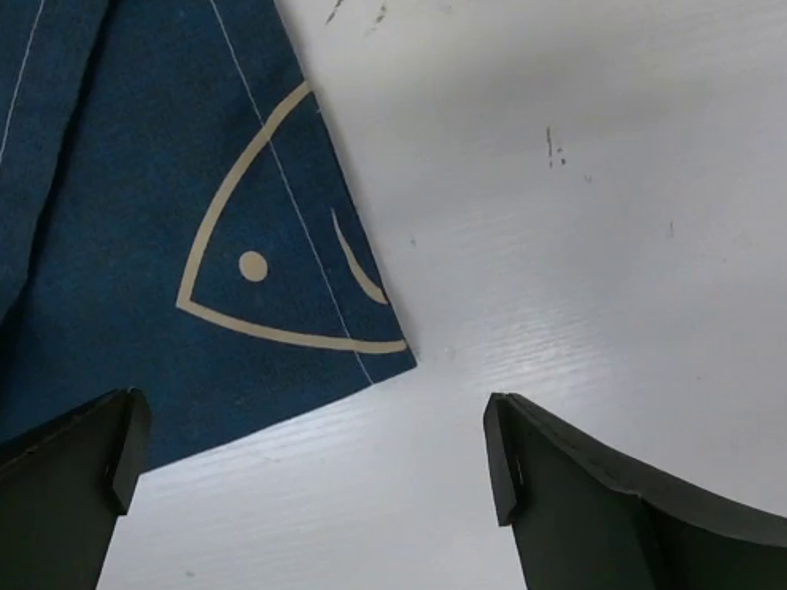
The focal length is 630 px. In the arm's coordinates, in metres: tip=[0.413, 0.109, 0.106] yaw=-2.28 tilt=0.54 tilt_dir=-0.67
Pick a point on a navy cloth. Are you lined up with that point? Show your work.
Navy cloth: at (194, 263)
Going straight down, the gripper lands at: (330, 301)
Error right in the image ≈ -0.049 m
Error up in the image ≈ 0.014 m
Image right, in the arm's axes = (cos(yaw), sin(yaw)) = (cos(-2.28), sin(-2.28)) = (-0.651, -0.759)
Image up, in the arm's axes = (-sin(yaw), cos(yaw)) = (0.759, -0.651)
Move = error right × image right + error up × image up = -0.049 × (-0.651, -0.759) + 0.014 × (0.759, -0.651) = (0.043, 0.028) m
New position = tip + move = (0.413, 0.109) + (0.043, 0.028) = (0.456, 0.137) m
Distance to move = √(0.043² + 0.028²) = 0.051 m
Lined up (within 0.02 m)? 0.051 ≥ 0.02, so no
